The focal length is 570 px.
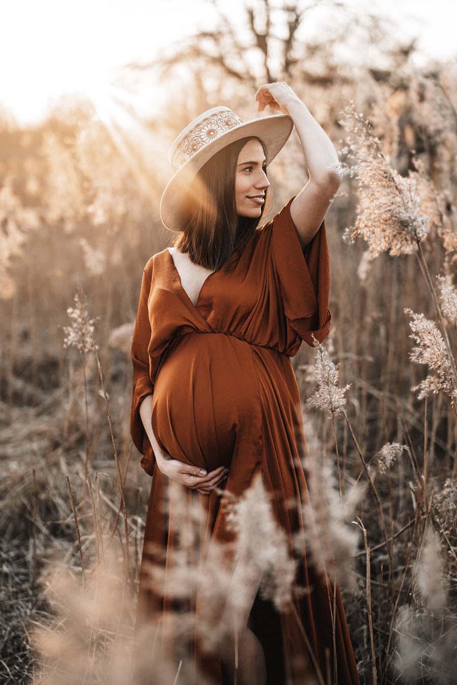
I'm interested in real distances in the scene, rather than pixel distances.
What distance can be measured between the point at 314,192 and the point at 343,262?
6.66ft

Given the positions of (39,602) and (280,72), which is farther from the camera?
(280,72)

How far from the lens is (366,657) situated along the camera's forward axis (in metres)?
2.04

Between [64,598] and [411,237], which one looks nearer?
[411,237]

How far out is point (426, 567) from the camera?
1588 millimetres

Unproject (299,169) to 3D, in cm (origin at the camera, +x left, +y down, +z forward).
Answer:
(-43, -104, 340)

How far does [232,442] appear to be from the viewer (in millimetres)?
1572

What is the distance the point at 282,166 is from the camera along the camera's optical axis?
3.40m

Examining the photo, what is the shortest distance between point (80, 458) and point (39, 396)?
133 cm

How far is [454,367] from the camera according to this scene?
1557 mm

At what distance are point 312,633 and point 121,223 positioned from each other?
9.00 ft

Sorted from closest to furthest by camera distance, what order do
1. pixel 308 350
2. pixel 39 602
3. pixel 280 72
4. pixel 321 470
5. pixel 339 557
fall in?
1. pixel 339 557
2. pixel 321 470
3. pixel 39 602
4. pixel 308 350
5. pixel 280 72

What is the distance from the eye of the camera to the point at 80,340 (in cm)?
187

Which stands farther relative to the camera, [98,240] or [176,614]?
[98,240]

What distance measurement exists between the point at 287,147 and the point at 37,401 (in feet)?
9.24

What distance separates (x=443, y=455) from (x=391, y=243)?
201 centimetres

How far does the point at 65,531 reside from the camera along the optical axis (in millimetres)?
3004

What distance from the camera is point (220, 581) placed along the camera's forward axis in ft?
4.50

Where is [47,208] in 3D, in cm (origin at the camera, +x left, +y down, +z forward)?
(185, -137, 584)

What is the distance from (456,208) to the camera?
2131mm

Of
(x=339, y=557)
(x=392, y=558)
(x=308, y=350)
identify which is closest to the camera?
(x=339, y=557)

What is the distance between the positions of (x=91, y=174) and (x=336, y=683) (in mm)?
2544

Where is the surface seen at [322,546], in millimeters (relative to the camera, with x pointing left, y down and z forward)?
(-272, 589, 1647)
